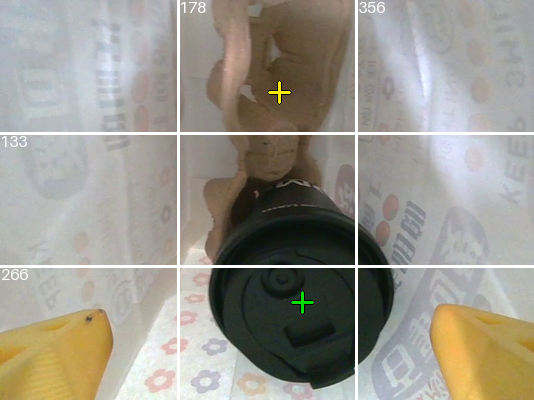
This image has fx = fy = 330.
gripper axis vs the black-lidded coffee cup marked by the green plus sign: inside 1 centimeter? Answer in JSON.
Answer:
{"answer": false}
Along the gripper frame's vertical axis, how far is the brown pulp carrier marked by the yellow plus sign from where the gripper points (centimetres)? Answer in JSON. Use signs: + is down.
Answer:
{"down_cm": -4.3}
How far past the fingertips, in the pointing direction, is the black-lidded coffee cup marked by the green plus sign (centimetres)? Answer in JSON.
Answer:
{"answer_cm": 3.4}
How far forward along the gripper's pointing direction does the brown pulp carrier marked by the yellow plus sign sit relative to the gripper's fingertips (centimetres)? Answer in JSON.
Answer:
{"answer_cm": 16.5}
